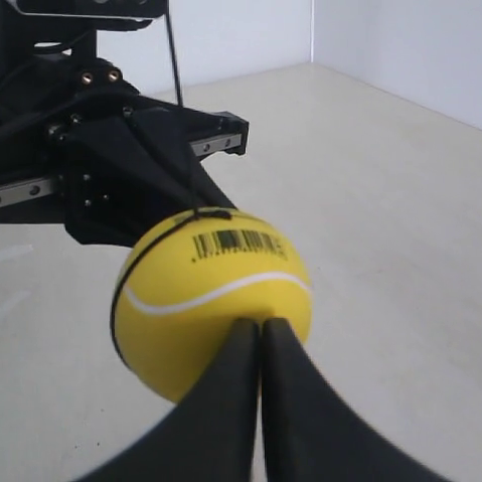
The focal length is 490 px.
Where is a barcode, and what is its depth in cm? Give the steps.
Location: (217, 243)
Opposite edges: (195, 245), (280, 243)
Size in pixels = sqrt((280 - 195)^2 + (245 - 243)^2) = 85 px
Actual size: about 2.2 cm
Distance from the camera = focal length * actual size / size in pixels = 490 * 2.2 / 85 = 12.7 cm
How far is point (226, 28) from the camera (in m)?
0.871
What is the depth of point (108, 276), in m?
0.452
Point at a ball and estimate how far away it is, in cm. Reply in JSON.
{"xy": [210, 270], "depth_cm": 11.4}
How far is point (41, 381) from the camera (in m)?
0.353
